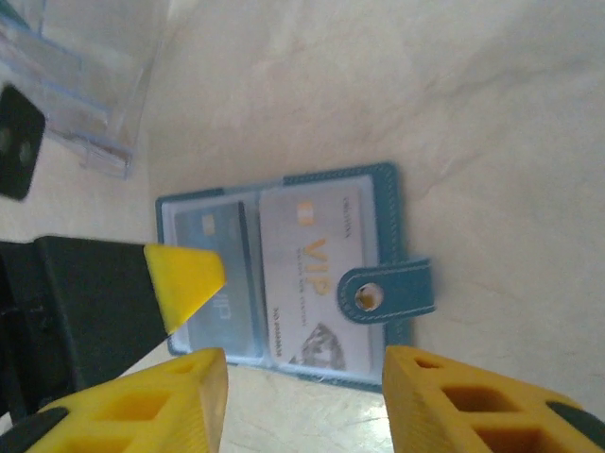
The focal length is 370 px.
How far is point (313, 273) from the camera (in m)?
0.18
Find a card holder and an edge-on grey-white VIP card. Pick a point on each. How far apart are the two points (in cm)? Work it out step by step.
Card holder: at (341, 216), depth ~ 17.2 cm
Edge-on grey-white VIP card: at (312, 238), depth ~ 17.7 cm
Offset in the image plane ~ 1.7 cm
Depth offset = 17.7 - 17.2 = 0.5 cm
Distance = sqrt(offset in the image plane**2 + depth offset**2) = sqrt(1.7**2 + 0.5**2) = 1.8 cm
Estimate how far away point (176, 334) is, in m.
0.23
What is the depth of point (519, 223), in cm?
14.0
